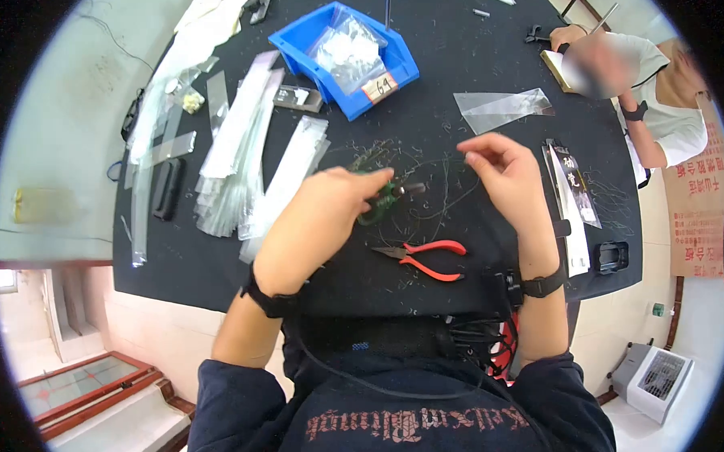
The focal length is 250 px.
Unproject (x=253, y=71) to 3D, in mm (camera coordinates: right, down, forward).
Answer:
(-189, -275, 341)

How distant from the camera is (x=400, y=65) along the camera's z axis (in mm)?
277

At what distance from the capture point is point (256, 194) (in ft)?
1.02

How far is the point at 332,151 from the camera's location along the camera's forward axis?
31.6 centimetres

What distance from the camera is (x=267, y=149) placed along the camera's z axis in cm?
32.4

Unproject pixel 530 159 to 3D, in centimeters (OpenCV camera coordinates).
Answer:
(18.3, -7.8, 21.9)

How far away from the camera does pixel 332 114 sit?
32.4 cm

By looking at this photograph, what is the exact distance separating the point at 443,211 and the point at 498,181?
85 mm

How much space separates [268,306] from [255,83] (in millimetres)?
343

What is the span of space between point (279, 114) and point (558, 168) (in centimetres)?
42.8

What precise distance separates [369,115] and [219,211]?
0.24 metres

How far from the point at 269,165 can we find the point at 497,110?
13.63 inches

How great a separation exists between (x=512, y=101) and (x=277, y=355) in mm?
661

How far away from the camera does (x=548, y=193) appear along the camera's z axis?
0.959 ft

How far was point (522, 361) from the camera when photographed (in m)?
0.26

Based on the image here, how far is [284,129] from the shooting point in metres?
0.32

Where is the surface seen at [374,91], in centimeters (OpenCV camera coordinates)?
(1.4, -17.3, 28.3)

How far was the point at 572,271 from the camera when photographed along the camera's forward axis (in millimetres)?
270
